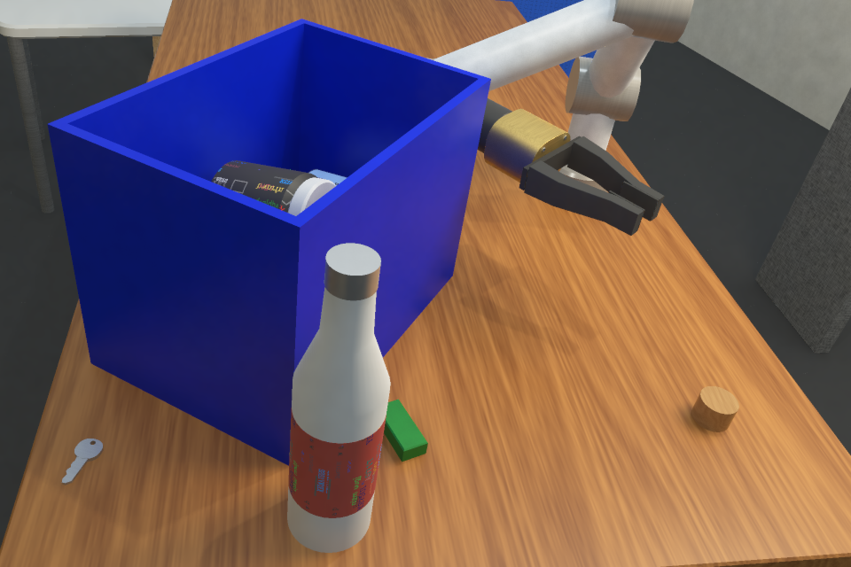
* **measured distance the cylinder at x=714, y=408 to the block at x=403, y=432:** 276 millimetres
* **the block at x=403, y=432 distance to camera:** 603 millimetres
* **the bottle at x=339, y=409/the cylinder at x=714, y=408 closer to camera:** the bottle
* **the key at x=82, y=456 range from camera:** 558 millimetres
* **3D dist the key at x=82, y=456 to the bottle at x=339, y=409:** 239 millimetres
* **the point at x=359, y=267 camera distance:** 406 millimetres
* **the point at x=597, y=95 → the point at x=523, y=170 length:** 255 millimetres
